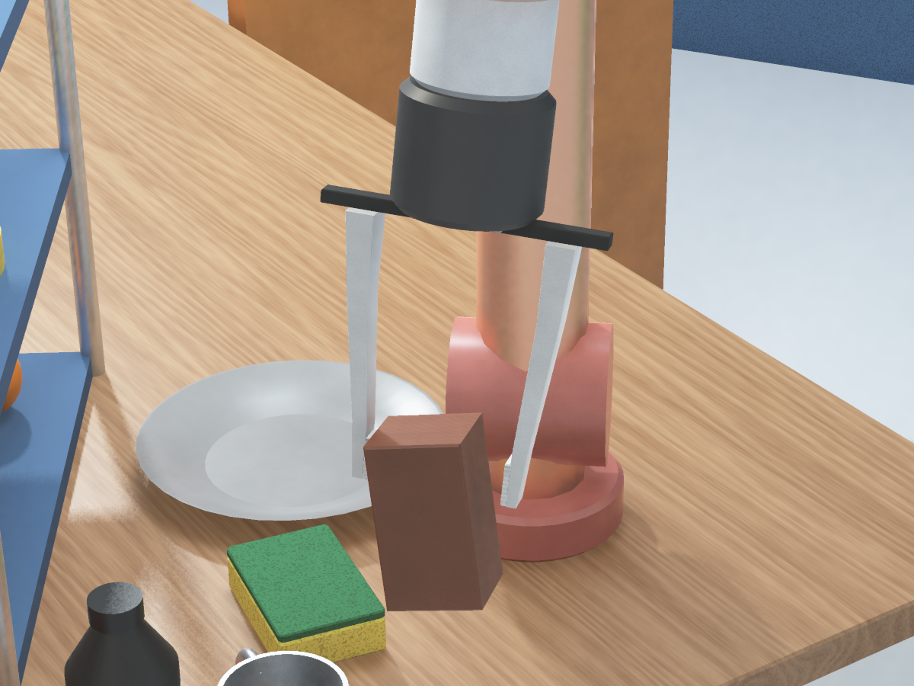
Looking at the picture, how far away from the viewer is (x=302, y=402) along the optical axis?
1.673m

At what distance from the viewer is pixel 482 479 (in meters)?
0.968

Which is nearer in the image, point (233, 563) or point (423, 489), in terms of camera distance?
point (423, 489)

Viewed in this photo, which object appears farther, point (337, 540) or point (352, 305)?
point (337, 540)

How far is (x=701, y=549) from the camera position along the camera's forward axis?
1508 mm

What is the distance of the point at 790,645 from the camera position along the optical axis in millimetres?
1412

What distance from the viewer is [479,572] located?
0.956 m

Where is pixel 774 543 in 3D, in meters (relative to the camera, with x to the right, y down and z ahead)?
(0.214, 0.135, 1.514)

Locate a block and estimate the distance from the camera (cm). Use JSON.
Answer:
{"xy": [433, 512], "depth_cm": 94.8}

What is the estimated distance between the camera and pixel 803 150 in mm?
3861

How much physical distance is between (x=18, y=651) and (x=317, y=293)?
536 millimetres

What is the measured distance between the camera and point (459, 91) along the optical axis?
879 mm

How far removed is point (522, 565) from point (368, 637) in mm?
139

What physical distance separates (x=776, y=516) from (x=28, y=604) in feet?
1.663

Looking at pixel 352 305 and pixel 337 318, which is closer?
pixel 352 305

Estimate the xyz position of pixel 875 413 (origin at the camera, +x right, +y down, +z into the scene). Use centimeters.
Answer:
(57.2, 9.6, 307.4)

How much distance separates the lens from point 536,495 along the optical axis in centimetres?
150.0

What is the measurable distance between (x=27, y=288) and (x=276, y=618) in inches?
10.59
